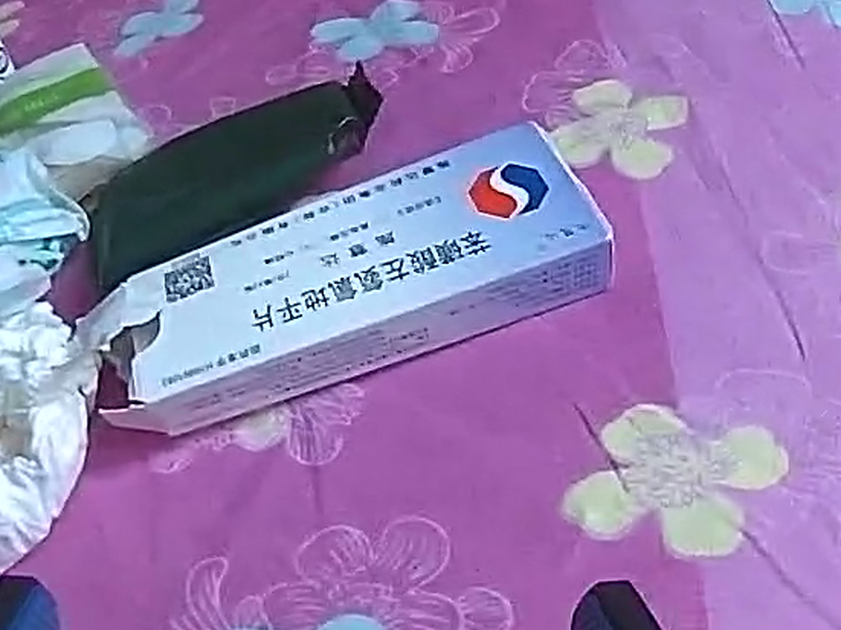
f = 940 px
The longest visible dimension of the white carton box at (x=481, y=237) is 113 mm.
